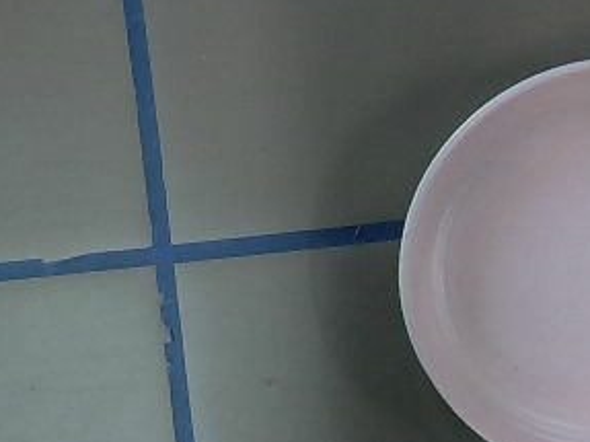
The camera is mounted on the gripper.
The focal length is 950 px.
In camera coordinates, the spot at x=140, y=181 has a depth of 49.5 cm.
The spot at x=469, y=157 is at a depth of 47.4 cm.
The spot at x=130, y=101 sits 49.2 cm from the camera.
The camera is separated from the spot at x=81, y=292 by 49.8 cm.
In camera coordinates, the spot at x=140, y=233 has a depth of 49.7 cm.
